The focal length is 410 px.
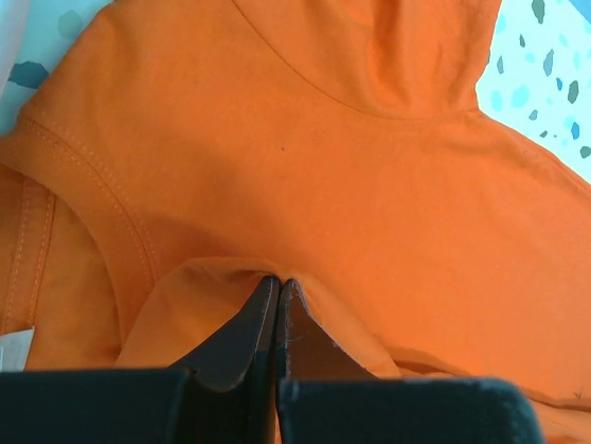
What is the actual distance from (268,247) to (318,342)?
15.0cm

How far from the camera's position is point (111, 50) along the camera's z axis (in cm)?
17.9

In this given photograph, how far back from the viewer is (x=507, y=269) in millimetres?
332

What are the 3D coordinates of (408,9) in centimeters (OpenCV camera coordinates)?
(6.4, -12.0, 22.9)

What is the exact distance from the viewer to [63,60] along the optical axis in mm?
169

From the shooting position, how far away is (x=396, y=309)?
0.287 meters

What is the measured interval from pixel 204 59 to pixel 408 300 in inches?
8.01

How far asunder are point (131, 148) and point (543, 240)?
0.331 m

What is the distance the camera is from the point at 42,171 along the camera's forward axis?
0.172 m

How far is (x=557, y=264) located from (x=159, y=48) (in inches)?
14.31

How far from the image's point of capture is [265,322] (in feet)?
0.328

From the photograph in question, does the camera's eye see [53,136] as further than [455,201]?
No

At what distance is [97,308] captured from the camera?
19.9 cm

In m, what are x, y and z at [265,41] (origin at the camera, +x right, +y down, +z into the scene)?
(-0.015, -0.091, 0.208)

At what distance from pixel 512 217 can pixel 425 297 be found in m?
0.102

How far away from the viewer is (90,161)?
183 mm

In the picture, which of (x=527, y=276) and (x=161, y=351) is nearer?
(x=161, y=351)

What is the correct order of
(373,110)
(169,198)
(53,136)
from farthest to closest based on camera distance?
(373,110) > (169,198) > (53,136)

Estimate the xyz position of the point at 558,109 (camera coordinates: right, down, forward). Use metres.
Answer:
(0.214, -0.091, 0.327)

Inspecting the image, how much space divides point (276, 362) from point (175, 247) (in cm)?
14.5

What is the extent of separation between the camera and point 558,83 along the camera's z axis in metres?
0.322

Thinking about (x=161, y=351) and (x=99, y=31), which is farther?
(x=161, y=351)

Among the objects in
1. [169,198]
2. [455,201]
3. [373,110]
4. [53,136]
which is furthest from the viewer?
[455,201]
